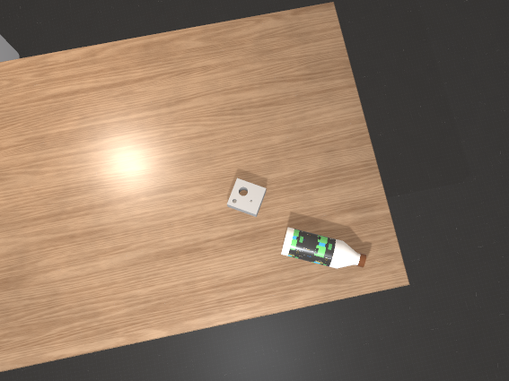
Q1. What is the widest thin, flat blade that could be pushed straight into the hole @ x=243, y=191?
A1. ~2.1 centimeters

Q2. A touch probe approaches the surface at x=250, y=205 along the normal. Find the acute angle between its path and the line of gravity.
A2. ~1°

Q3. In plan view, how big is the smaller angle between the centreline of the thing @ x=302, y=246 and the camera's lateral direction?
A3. ~15°

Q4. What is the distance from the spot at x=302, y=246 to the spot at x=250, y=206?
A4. ~15.1 centimeters

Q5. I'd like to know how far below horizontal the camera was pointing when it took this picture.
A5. ~76°

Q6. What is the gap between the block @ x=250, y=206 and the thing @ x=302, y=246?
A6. ~7.6 centimeters

